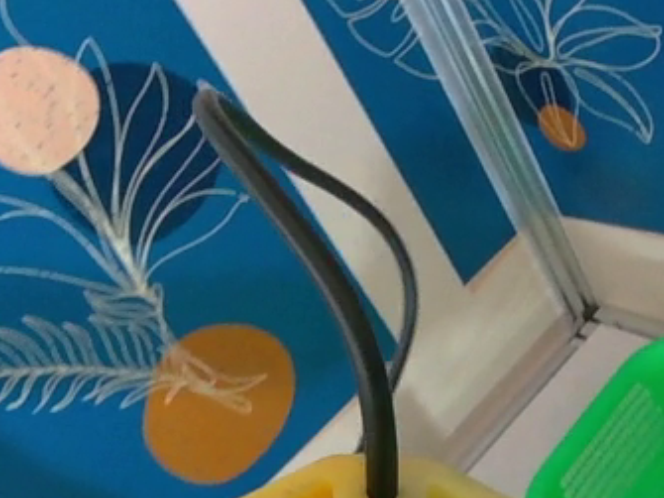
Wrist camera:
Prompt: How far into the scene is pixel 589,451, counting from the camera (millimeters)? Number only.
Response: 702

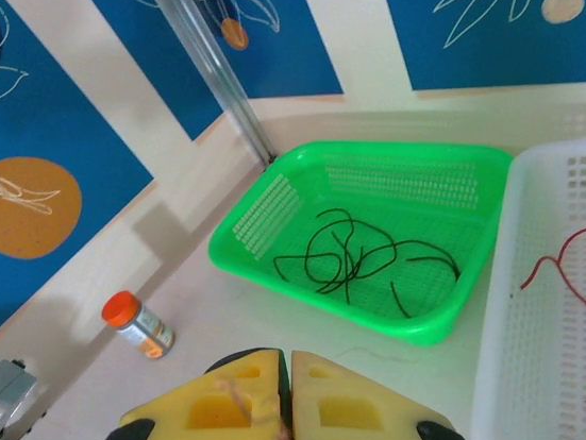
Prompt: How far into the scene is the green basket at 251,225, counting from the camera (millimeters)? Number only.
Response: 651

